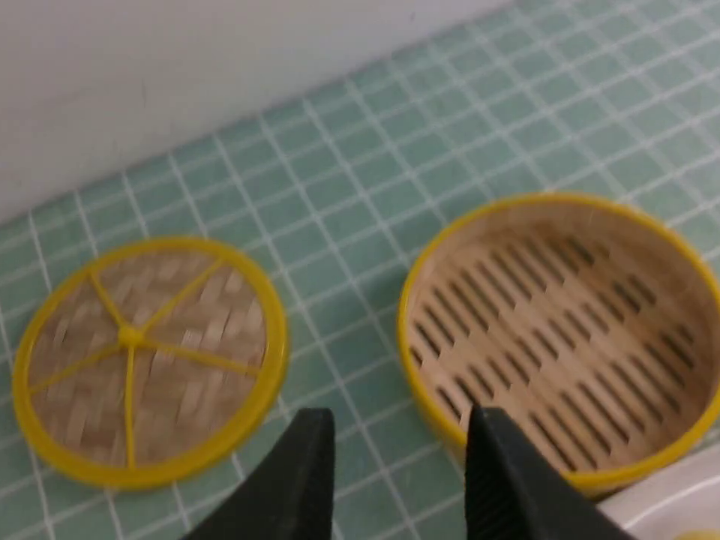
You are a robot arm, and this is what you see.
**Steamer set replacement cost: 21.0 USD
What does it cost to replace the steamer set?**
21.0 USD

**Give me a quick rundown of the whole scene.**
A yellow-rimmed steamer basket with a slatted base sits open and empty on a green tiled surface, with its round woven lid lying to the left. Part of a white dish with something yellow in it shows at the bottom right corner. Two dark gripper fingers reach in from the bottom edge.

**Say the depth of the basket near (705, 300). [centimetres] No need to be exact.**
Close to 46 cm.

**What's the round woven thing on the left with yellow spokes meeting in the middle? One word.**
Lid

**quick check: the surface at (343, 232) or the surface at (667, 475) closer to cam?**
Looks like the surface at (667, 475).

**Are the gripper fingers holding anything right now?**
No, nothing between them.

